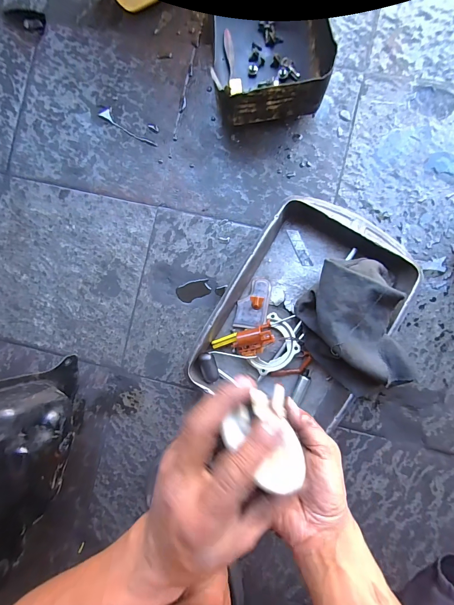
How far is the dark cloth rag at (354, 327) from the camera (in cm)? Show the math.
Edges: (358, 258), (358, 396)
True size: about 20.7 cm
Size in the image = 396 - 258 = 138 px
Focal length: about 290 px
Distance = focal length * true size / size in the image = 290 * 20.7 / 138 = 43.5 cm
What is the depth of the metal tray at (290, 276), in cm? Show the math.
Edges: (326, 201), (207, 392)
True size: about 36.4 cm
Size in the image = sqrt((326 - 207)^2 + (392 - 201)^2) = 225 px
Distance = focal length * true size / size in the image = 290 * 36.4 / 225 = 46.9 cm
